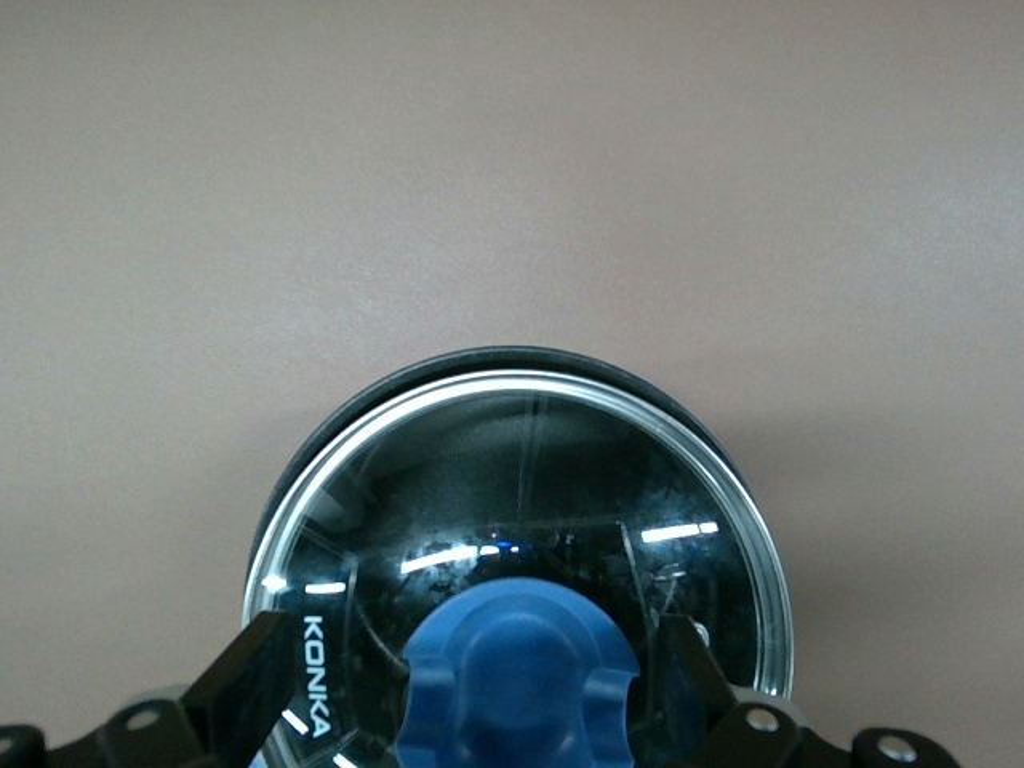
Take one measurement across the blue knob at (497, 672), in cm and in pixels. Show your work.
True size ~ 5.4 cm
Edges: (410, 672), (639, 672)
Size in pixels = 639 - 410 = 229 px
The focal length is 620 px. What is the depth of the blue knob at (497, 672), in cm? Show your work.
Depth = focal length * true size / size in pixels = 620 * 5.4 / 229 = 14.6 cm
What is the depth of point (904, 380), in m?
0.283
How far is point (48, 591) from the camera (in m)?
0.280
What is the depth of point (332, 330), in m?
0.278
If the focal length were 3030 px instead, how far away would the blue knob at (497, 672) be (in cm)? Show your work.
Depth = focal length * true size / size in pixels = 3030 * 5.4 / 229 = 71.4 cm
